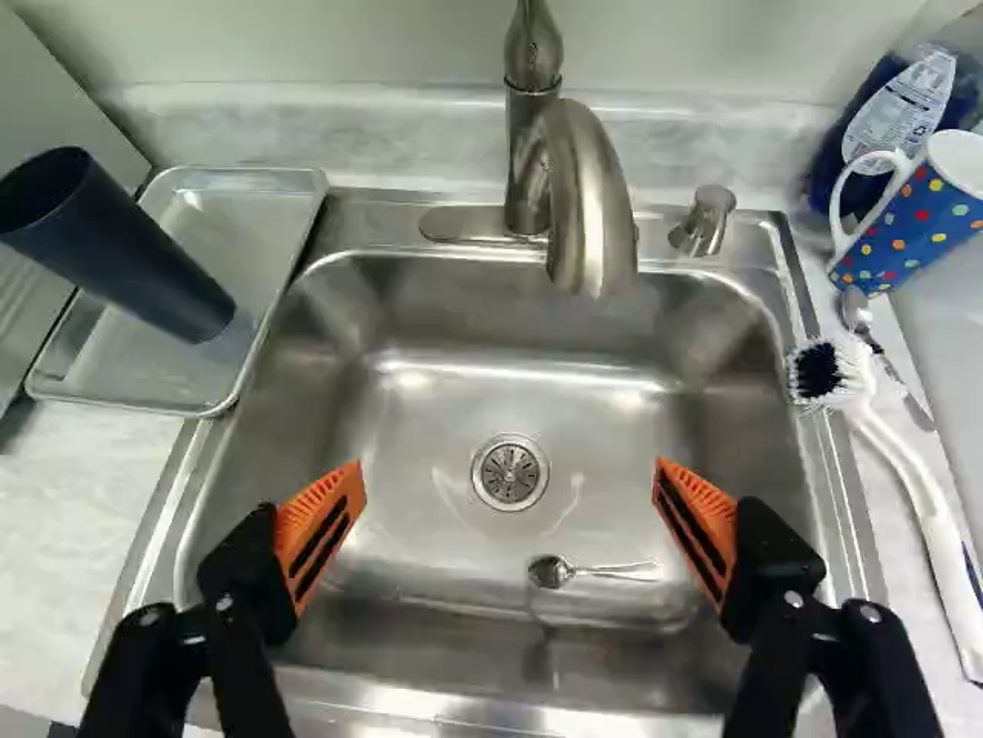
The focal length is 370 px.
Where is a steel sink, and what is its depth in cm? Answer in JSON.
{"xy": [447, 417], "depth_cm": 57.2}
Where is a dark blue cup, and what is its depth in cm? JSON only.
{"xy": [119, 248], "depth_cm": 27.9}
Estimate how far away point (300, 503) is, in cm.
14.0
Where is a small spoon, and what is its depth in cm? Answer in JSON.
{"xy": [549, 572], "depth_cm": 48.3}
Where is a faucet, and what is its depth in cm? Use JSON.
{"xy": [590, 199], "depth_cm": 19.0}
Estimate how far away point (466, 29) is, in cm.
35.6
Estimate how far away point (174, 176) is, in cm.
46.4
